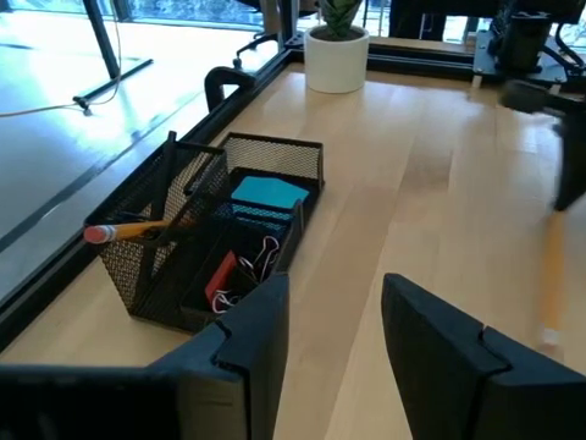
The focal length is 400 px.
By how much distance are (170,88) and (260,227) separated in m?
2.579

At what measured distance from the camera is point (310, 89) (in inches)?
24.04

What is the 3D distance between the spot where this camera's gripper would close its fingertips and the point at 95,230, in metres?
0.166

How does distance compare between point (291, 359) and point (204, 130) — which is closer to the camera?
point (291, 359)

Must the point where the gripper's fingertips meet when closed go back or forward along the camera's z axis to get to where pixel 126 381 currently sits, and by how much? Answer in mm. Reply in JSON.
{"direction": "back", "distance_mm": 75}

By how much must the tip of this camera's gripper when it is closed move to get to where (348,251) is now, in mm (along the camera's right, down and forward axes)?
(39, 8, 245)

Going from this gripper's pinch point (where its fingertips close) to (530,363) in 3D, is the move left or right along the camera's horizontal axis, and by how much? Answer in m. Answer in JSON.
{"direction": "right", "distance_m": 0.026}

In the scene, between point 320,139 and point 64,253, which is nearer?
point 64,253

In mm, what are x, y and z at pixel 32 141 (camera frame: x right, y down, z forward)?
(-1441, -435, 2172)

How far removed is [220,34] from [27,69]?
59.06 inches

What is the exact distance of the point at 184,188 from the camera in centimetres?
30.5

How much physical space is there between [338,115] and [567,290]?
1.132 feet

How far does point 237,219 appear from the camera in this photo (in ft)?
1.121

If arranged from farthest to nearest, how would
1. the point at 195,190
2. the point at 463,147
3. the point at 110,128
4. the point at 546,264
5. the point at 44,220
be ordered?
the point at 110,128, the point at 44,220, the point at 463,147, the point at 546,264, the point at 195,190

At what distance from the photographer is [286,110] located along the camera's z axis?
560mm

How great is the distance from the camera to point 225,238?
33.1cm

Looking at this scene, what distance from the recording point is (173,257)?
319 mm

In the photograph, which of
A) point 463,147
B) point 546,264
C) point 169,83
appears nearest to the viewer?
point 546,264

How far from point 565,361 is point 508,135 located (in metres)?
0.317

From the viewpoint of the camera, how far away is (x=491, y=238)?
0.361 meters

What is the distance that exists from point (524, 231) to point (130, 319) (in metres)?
0.354

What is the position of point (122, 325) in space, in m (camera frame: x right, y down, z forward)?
(-0.131, 0.081, 0.301)

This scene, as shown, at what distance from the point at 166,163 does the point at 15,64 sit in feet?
11.745

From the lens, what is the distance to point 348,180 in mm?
434

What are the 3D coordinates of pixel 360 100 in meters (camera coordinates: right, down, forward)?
(0.098, -0.173, 0.577)

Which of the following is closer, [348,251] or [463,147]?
[348,251]

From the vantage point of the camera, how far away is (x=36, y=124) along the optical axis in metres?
2.328
